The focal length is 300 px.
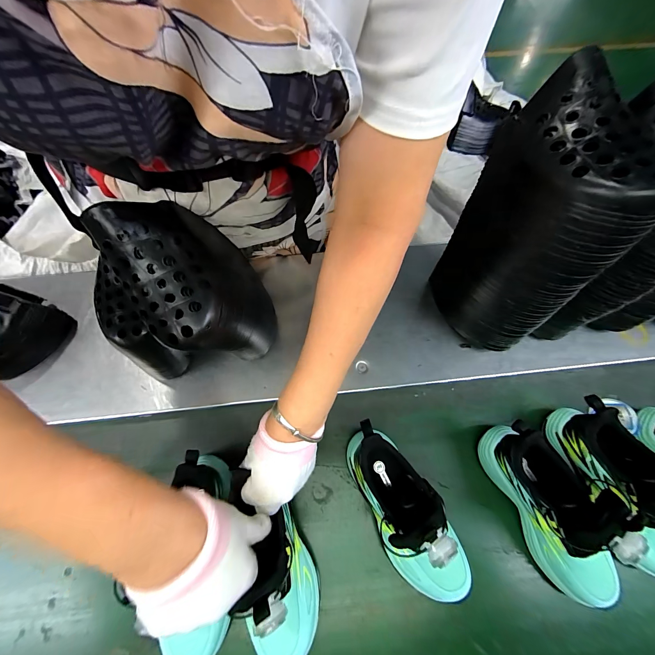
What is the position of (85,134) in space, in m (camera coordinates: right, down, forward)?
(-0.129, -0.103, 0.158)

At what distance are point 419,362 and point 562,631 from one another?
0.338 meters

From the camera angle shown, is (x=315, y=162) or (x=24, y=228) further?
(x=24, y=228)

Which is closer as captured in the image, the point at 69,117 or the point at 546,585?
the point at 69,117

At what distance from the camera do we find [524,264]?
0.307m

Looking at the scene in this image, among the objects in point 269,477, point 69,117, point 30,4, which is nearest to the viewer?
point 30,4

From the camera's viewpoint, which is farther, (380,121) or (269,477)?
(269,477)

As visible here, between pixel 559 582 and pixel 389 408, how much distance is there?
0.262 metres

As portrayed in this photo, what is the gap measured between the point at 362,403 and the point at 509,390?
22.0 centimetres

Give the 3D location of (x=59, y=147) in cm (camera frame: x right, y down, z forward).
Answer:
(-14.9, -10.0, 16.5)

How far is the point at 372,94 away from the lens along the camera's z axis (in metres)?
0.173

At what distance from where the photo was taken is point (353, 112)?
0.175 meters

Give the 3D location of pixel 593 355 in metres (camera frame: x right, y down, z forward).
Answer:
(0.393, 0.042, 0.439)

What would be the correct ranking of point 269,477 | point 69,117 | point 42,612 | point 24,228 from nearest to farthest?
point 69,117
point 269,477
point 42,612
point 24,228

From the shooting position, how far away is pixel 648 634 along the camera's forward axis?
0.343 m

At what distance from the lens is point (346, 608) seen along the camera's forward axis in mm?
343

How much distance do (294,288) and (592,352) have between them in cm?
47.9

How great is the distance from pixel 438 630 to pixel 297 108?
517 mm

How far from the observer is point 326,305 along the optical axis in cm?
25.7

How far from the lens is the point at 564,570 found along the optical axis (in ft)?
1.065

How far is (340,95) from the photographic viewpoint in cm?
16.1

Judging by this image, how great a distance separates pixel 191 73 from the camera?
0.161 m

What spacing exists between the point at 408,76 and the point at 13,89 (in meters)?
0.188
